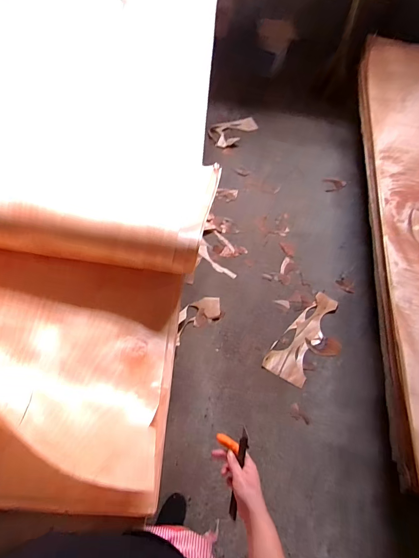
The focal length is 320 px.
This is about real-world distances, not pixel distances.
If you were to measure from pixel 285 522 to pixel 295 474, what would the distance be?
0.174m

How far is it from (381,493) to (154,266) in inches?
47.84

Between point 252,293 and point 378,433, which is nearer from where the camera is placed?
point 378,433

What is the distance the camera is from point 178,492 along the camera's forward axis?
45.91 inches

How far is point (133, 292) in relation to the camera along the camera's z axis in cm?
74.9

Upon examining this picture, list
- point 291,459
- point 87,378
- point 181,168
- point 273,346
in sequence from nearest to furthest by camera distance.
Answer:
point 87,378
point 181,168
point 291,459
point 273,346

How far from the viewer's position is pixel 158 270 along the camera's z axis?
2.386ft

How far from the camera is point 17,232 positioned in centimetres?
71.4

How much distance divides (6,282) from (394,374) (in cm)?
125.9

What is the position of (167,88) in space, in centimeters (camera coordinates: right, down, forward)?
(-15.1, -66.5, 118.5)

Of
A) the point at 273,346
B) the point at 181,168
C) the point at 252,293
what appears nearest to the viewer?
the point at 181,168

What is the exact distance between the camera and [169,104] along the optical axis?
1.139 m

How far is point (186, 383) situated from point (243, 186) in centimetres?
131.8

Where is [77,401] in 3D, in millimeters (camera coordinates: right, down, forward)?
(-265, 247, 613)

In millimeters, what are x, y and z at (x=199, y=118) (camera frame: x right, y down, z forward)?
(-34, -545, 1143)

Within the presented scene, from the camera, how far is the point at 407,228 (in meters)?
1.485

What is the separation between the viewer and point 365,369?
1540 mm

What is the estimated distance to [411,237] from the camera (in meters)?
1.466

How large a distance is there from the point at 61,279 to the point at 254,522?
2.043 ft

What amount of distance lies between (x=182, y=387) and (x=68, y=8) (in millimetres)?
1590

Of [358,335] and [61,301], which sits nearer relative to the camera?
[61,301]

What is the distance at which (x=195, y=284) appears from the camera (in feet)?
5.547

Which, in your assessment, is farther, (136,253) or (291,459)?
(291,459)
